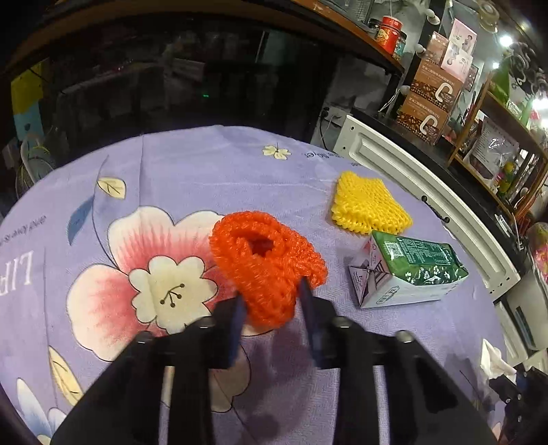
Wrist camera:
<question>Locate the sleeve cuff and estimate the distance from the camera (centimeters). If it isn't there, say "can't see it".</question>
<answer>can't see it</answer>
